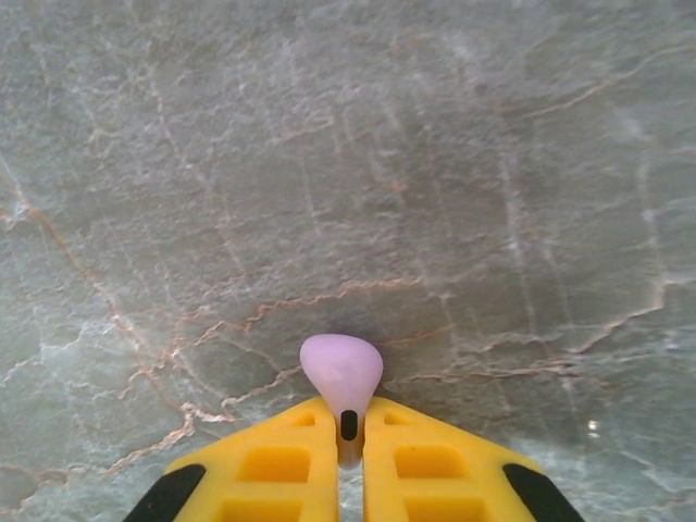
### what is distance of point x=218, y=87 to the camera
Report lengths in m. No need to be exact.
I'd estimate 0.08 m.

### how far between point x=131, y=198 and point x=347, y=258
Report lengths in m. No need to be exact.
~0.05 m

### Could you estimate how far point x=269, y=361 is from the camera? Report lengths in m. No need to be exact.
I'd estimate 0.10 m.

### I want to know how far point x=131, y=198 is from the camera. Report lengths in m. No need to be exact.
Depth: 0.10 m.

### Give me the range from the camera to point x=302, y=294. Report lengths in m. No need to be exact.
Roughly 0.09 m.

